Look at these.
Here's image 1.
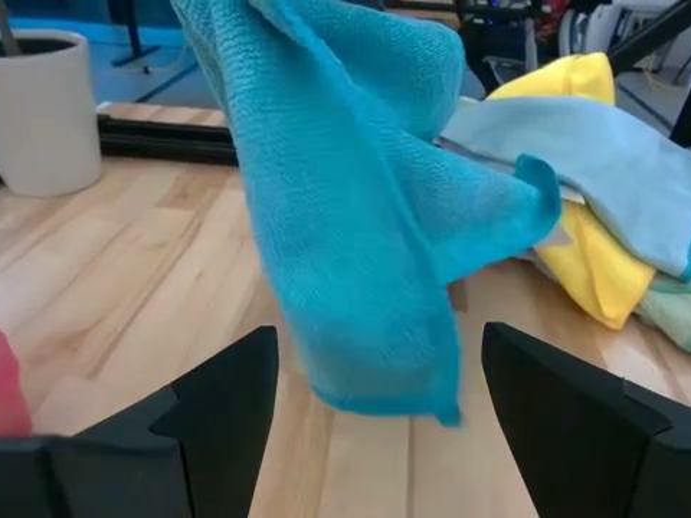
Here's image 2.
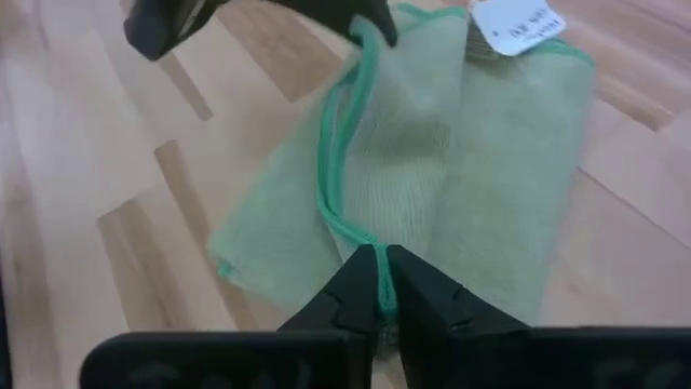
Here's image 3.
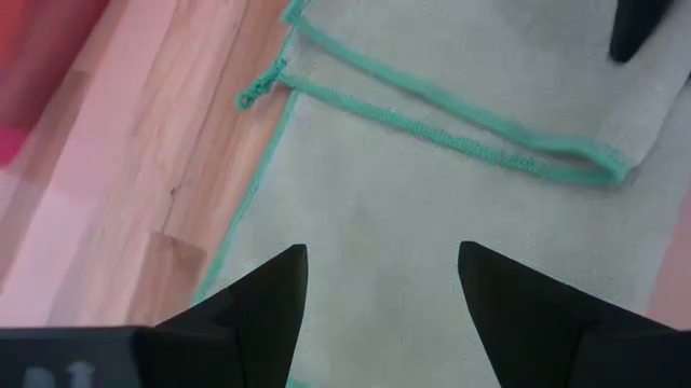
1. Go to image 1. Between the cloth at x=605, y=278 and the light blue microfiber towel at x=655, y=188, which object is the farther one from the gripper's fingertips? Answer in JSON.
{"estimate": "light blue microfiber towel"}
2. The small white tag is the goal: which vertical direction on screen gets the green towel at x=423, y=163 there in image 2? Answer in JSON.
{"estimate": "up"}
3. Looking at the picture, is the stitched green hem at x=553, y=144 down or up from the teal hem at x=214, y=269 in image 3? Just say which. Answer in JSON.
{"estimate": "up"}
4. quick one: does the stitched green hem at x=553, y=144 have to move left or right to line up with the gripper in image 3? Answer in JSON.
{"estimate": "left"}
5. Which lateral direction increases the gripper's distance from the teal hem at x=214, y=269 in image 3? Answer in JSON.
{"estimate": "right"}
